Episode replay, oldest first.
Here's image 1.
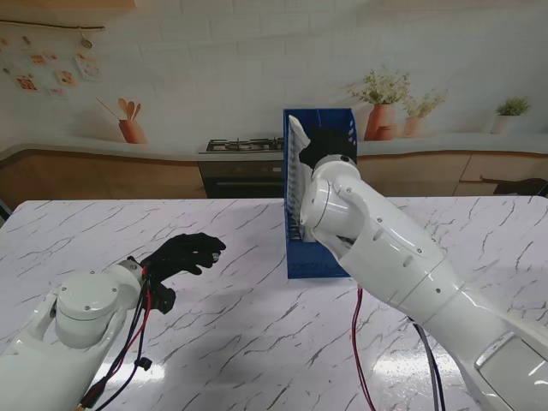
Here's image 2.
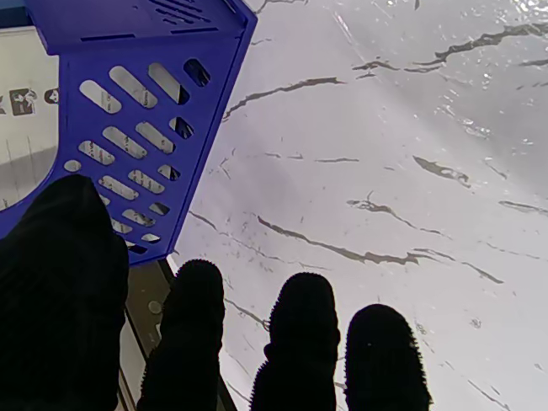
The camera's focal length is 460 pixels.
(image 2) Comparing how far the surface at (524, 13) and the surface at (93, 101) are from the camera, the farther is the surface at (93, 101).
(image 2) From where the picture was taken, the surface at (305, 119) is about 27.3cm away.
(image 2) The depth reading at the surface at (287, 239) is 30.7cm.
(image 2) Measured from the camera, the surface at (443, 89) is 20.7cm away.
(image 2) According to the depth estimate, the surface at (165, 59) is 27.2cm from the camera.
